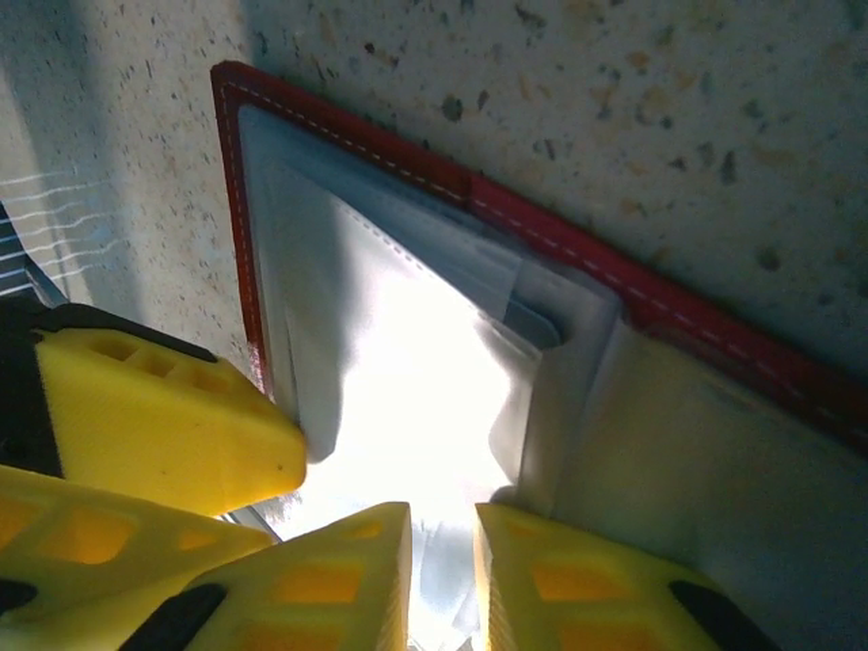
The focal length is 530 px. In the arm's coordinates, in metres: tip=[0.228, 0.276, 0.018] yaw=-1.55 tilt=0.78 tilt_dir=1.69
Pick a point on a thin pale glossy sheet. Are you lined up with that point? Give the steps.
Thin pale glossy sheet: at (407, 393)
Where the gripper would land if lowered vertically: (465, 509)
Gap right in the image: about -0.014 m
Gap up in the image: about 0.019 m
Image right, in the arm's axes = (cos(yaw), sin(yaw)) = (cos(-1.55), sin(-1.55)) = (0.021, -1.000)
Image up, in the arm's axes = (-sin(yaw), cos(yaw)) = (1.000, 0.021)
Move = gap right * image right + gap up * image up = -0.014 * (0.021, -1.000) + 0.019 * (1.000, 0.021) = (0.019, 0.014) m
New position = tip + move = (0.228, 0.276) + (0.019, 0.014) = (0.247, 0.290) m
Length of the move = sqrt(0.019^2 + 0.014^2) = 0.024 m
Lined up (within 0.02 m)? 0.024 >= 0.02, so no
